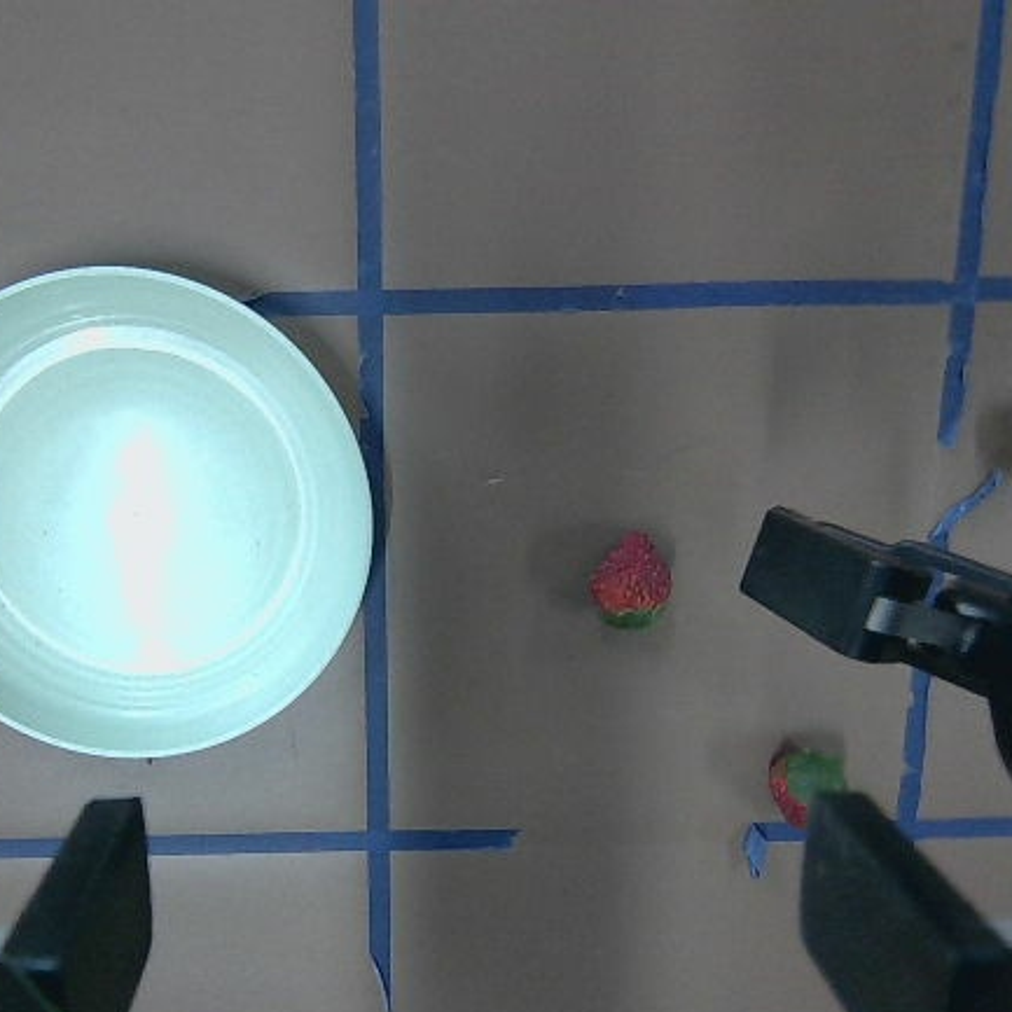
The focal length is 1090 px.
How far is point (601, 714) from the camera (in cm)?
48.1
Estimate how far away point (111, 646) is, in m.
0.464
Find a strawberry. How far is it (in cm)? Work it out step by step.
Position in the image: (634, 578)
Opposite edges: (604, 614), (660, 558)
Apparent span = √((660 − 604)² + (614 − 558)²) = 79 px
Real span ≈ 3.2 cm
Depth = focal length × real span ÷ apparent span = 1090 × 3.2 ÷ 79 = 44.2 cm
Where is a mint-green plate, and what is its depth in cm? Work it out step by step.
Position in the image: (125, 501)
Opposite edges: (121, 269), (121, 756)
Apparent span = 756 − 269 = 487 px
Real span ≈ 19.7 cm
Depth = focal length × real span ÷ apparent span = 1090 × 19.7 ÷ 487 = 44.1 cm
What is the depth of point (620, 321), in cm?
44.0
